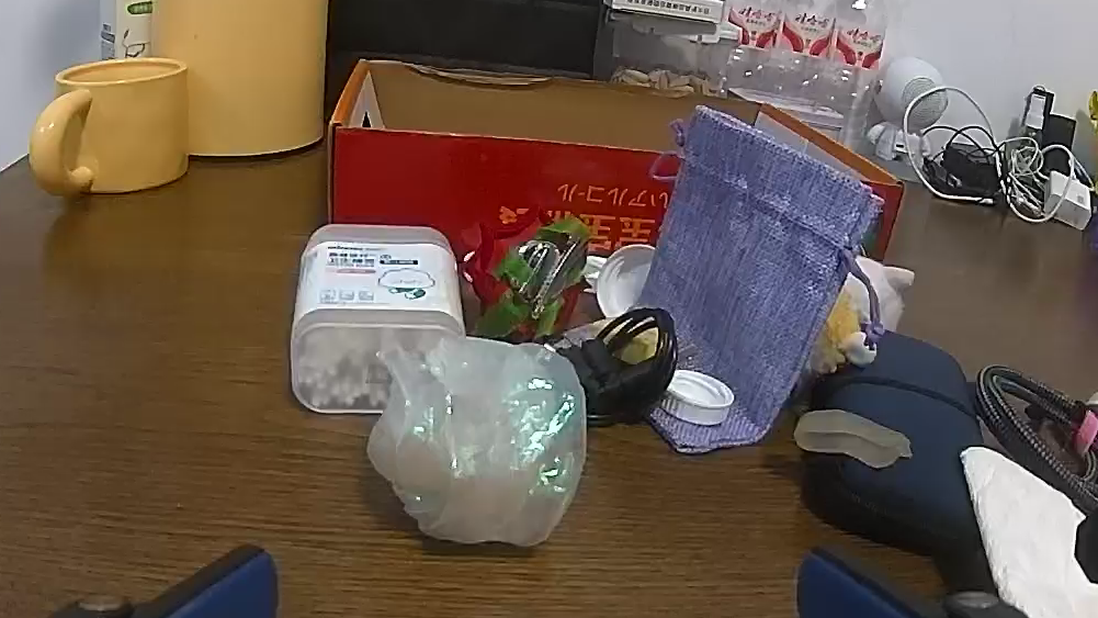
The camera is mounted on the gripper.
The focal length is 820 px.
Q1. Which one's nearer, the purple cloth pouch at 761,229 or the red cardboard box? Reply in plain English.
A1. Looks like the purple cloth pouch.

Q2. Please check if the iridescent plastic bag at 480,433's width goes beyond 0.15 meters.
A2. No

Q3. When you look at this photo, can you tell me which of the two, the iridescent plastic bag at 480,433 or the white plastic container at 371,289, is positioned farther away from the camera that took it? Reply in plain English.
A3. The white plastic container sits farther back.

